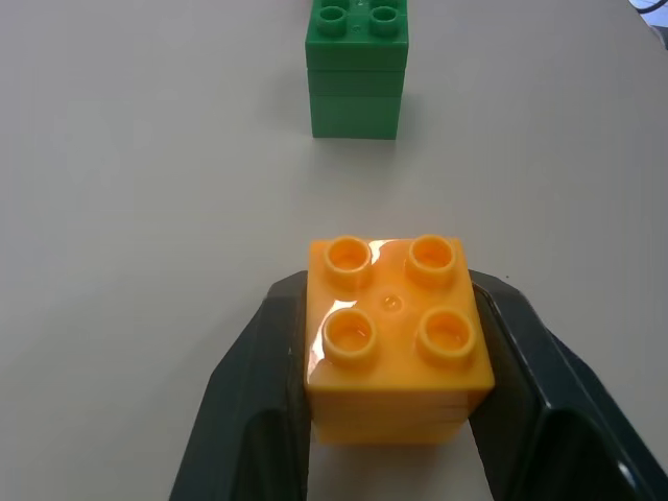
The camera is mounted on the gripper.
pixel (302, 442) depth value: 6.6 cm
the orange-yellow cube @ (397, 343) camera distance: 7.1 cm
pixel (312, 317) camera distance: 7.5 cm
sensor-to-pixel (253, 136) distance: 14.8 cm
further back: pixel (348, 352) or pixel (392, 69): pixel (392, 69)
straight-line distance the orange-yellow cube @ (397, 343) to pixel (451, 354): 1.0 cm
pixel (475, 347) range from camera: 7.1 cm
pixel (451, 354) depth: 6.5 cm
